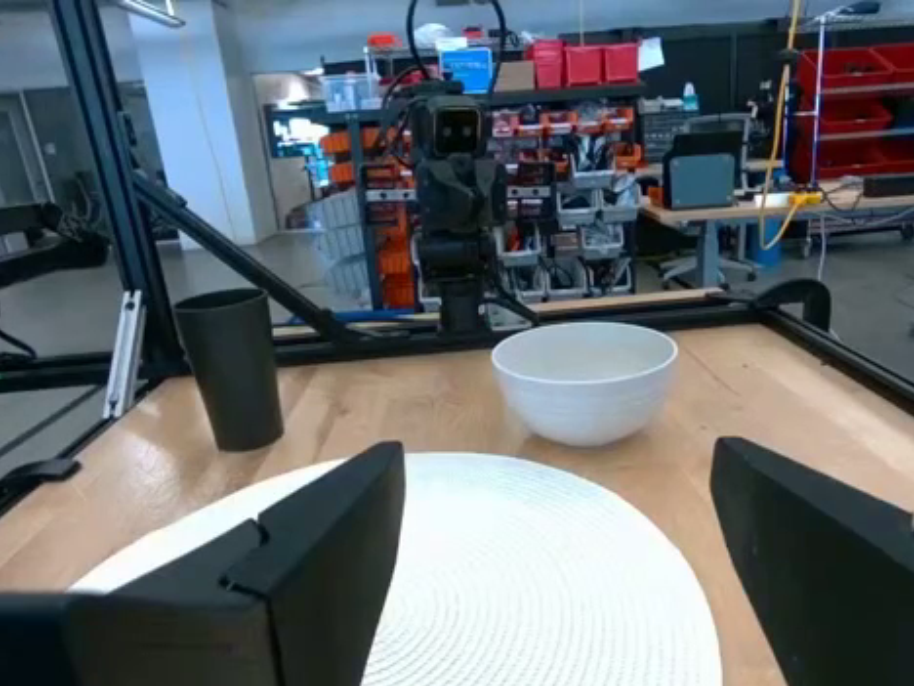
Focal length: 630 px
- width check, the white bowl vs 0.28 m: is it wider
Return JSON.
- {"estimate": false}
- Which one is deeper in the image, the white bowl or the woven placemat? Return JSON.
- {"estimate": "white bowl"}
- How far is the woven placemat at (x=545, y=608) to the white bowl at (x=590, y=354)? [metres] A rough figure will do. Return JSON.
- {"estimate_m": 0.28}
